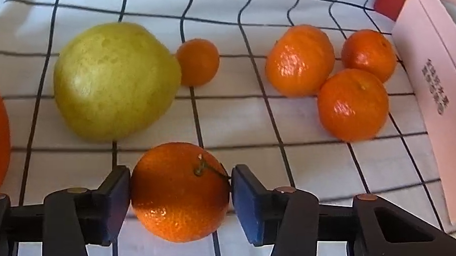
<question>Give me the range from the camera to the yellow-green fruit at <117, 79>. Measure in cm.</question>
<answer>Its depth is about 17cm.</answer>
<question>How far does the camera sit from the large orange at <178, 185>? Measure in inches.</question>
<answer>About 5in from the camera.</answer>
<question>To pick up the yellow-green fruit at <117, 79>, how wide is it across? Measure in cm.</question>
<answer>Close to 6cm.</answer>
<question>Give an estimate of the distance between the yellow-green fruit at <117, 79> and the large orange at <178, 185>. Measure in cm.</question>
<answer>Straight line: 6cm.</answer>
